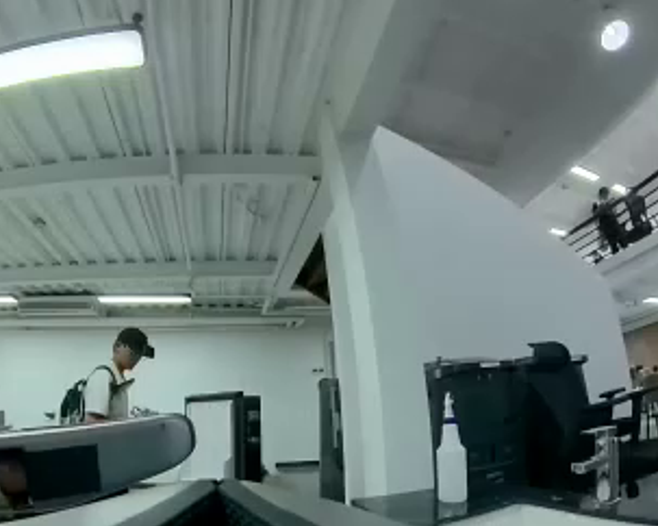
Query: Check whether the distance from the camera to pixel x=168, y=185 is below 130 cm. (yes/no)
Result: No.
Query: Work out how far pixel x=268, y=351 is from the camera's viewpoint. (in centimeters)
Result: Looks like 432.9 cm.
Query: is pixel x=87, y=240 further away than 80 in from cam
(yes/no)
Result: Yes.
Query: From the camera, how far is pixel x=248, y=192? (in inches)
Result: 104.1 in.
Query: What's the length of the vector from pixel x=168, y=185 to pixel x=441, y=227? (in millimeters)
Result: Approximately 2282 mm.
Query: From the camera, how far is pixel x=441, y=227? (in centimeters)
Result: I'd estimate 295.2 cm.
